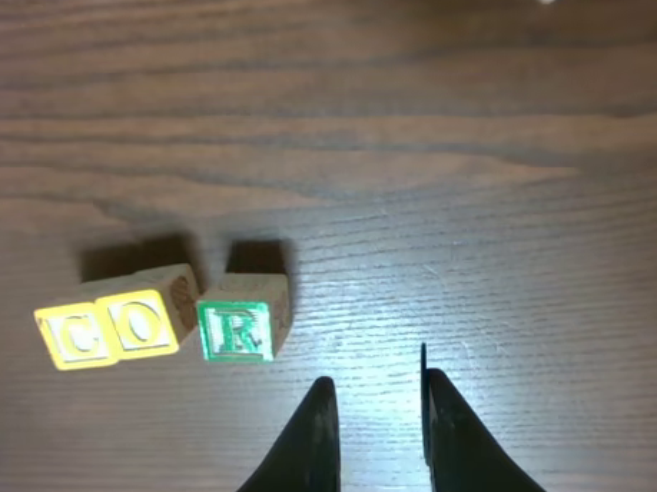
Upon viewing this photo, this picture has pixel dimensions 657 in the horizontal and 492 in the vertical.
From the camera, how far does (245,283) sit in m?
0.206

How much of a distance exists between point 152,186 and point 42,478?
0.640 feet

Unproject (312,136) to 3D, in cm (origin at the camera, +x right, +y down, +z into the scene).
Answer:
(-0.6, -4.5, 19.3)

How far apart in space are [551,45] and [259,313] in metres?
0.153

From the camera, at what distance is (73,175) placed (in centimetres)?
21.8

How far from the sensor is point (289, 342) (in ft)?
0.739

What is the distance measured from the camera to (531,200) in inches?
7.28

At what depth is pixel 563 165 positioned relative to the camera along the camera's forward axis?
0.586 ft

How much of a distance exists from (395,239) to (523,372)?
0.087 meters

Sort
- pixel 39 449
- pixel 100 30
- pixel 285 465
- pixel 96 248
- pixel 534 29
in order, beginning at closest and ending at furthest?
pixel 285 465, pixel 534 29, pixel 100 30, pixel 96 248, pixel 39 449

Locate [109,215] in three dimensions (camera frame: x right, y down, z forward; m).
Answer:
(-0.100, -0.014, 0.221)

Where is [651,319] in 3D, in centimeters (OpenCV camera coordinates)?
(14.1, 3.2, 19.1)

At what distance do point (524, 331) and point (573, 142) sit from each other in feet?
0.278

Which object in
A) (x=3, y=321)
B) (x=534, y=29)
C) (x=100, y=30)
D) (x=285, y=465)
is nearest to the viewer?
(x=285, y=465)

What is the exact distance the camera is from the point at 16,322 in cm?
25.0

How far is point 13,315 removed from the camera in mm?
249

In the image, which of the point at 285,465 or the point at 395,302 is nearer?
the point at 285,465

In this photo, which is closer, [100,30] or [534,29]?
[534,29]

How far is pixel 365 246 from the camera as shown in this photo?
0.669ft

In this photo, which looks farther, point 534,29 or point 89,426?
point 89,426

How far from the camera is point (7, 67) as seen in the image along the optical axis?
20.8cm

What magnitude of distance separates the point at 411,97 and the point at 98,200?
0.485ft

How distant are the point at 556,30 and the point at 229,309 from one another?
0.540ft
